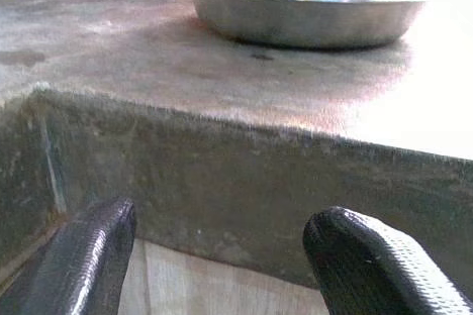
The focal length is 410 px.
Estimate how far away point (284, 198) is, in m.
0.167
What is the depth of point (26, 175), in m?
0.194
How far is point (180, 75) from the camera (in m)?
0.206
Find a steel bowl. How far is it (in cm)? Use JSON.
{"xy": [378, 18], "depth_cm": 22.4}
